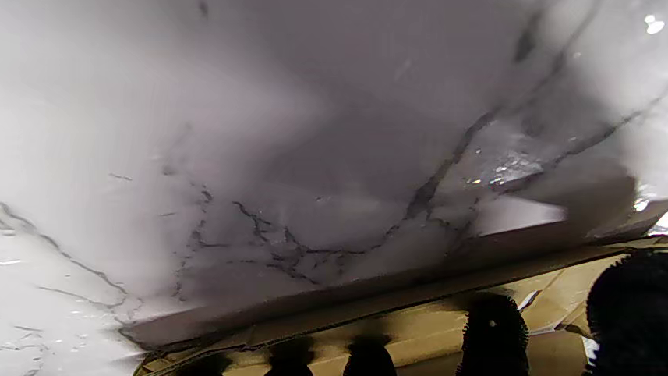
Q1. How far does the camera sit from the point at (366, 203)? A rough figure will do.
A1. 9 cm

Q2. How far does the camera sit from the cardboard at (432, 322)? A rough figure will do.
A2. 13 cm

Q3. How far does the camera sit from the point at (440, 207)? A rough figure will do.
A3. 10 cm

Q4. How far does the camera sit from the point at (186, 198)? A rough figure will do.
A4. 8 cm

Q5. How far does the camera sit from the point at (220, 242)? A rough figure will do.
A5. 9 cm

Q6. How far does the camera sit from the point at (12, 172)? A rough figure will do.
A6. 6 cm

